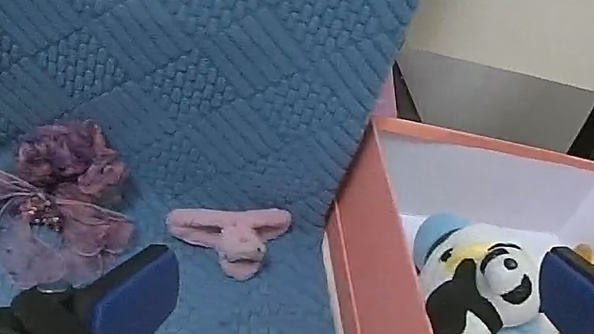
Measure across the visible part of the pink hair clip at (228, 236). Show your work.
Real size ≈ 6.0 cm
Edges: (228, 211), (229, 277)
Size in pixels = √((229 − 228)² + (277 − 211)²) = 66 px
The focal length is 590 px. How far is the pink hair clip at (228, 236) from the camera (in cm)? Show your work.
Depth = focal length × real size ÷ size in pixels = 590 × 6.0 ÷ 66 = 53.6 cm
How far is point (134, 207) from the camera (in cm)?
53.4
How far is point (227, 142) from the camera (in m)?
0.53
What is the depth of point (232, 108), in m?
0.51
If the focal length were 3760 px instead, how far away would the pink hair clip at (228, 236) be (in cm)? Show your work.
Depth = focal length × real size ÷ size in pixels = 3760 × 6.0 ÷ 66 = 341.8 cm
